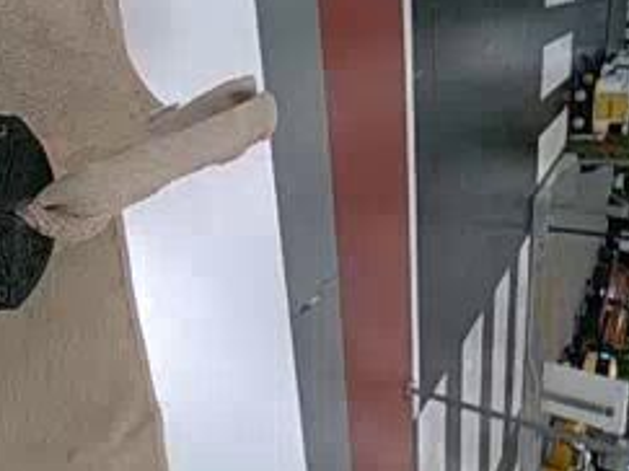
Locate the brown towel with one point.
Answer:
(148,164)

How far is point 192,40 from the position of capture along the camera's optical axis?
0.414 metres

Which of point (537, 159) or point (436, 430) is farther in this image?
point (537, 159)

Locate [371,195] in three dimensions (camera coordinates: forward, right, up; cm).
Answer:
(298.0, 28.6, 21.1)

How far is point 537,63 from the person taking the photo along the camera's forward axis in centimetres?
584.5

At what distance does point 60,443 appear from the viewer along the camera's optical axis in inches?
13.76

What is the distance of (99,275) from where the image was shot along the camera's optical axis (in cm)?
36.2

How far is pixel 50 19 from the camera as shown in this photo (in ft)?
1.032

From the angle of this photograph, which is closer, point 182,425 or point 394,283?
point 182,425

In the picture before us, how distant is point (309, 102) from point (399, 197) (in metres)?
1.069

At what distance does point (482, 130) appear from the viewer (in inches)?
173.80

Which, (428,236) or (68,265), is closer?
(68,265)

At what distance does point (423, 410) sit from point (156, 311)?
11.923 ft

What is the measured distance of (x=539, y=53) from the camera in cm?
595.2

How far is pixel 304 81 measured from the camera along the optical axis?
7.334 ft

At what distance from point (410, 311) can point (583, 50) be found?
6751mm

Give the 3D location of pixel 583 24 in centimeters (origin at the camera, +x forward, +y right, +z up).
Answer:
(814.1, 370.1, 293.9)

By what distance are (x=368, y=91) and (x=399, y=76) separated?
0.336m
